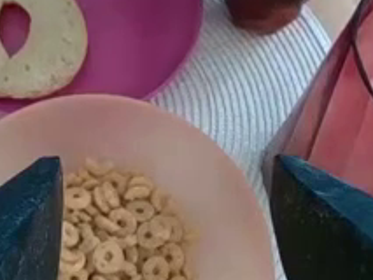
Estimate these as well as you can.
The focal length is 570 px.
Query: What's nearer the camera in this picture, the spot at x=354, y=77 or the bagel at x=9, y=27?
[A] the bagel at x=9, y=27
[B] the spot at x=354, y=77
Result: [B] the spot at x=354, y=77
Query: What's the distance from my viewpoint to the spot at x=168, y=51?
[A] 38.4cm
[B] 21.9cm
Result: [A] 38.4cm
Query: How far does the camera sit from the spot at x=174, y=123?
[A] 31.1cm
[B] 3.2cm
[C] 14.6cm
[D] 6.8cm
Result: [A] 31.1cm
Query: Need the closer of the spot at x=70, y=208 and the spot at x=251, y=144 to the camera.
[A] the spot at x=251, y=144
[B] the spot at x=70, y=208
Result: [B] the spot at x=70, y=208
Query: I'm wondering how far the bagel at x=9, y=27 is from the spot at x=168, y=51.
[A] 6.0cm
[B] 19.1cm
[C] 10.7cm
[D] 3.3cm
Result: [C] 10.7cm
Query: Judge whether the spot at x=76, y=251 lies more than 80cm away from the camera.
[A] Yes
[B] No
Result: [B] No
